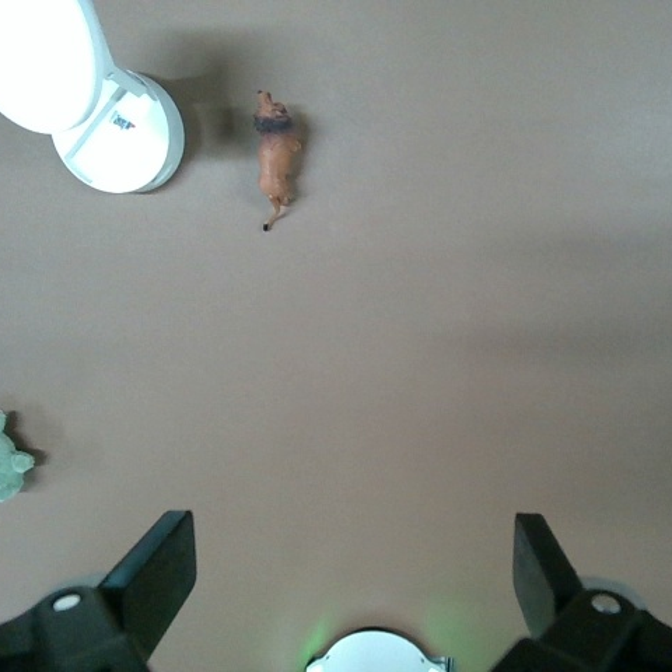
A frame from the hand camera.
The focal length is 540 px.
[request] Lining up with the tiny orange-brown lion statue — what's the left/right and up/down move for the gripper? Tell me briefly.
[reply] Jog 3.7 inches to the left and 9.0 inches up.
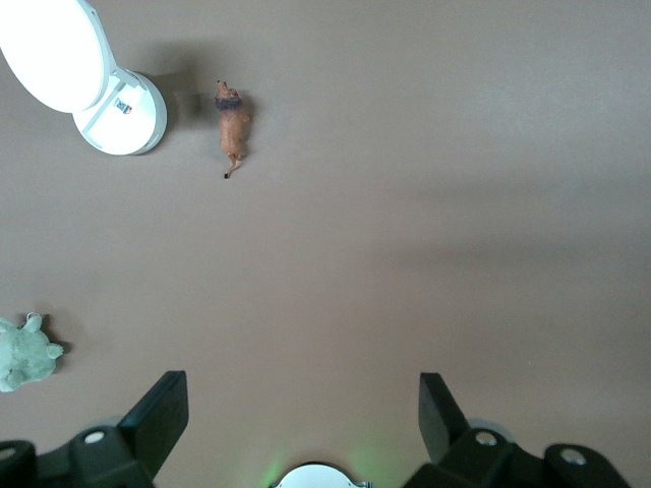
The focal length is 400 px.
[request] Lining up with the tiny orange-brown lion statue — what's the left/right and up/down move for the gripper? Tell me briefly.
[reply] Jog 4.5 inches to the left and 8.0 inches up.
